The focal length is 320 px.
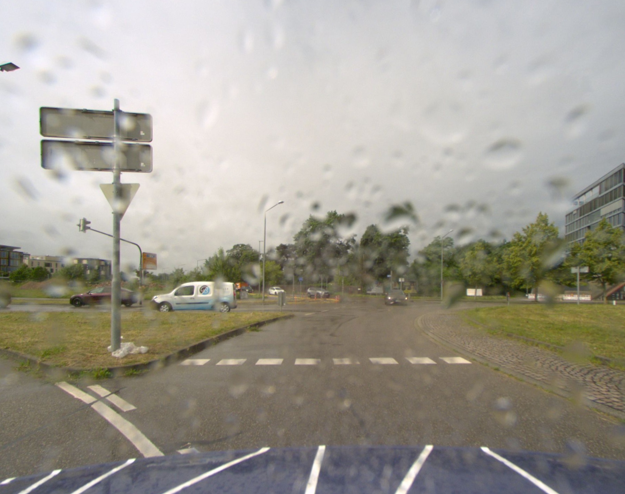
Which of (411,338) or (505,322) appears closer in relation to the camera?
(411,338)

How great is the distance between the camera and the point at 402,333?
1058 cm

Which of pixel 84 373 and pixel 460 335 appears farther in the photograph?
pixel 460 335

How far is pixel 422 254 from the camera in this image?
254 feet

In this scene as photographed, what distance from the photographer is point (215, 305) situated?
1759 cm

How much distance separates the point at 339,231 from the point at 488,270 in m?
36.8

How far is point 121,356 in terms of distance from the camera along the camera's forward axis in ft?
20.2

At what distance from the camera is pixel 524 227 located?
162 ft

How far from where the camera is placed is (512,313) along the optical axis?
16.1 m

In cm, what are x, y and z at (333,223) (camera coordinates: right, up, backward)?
(491, 520, -7447)

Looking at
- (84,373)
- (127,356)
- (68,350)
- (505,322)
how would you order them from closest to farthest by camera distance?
(84,373) < (127,356) < (68,350) < (505,322)

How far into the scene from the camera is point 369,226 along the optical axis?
66.0m

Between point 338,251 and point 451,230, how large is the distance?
36.0 m

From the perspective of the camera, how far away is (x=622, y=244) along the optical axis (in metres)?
43.4

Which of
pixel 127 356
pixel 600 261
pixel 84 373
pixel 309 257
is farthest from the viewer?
pixel 309 257

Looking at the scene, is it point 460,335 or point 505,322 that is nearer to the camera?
point 460,335

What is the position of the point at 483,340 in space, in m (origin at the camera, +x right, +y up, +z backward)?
(4.87, -2.65, -8.60)

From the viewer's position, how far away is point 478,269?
4594cm

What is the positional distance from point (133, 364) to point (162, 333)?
3.84 m

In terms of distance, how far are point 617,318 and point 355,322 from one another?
11041 mm

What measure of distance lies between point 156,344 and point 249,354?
2075mm

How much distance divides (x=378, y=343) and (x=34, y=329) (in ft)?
35.9

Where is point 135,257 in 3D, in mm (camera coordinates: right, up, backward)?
(-15799, -1059, -29035)
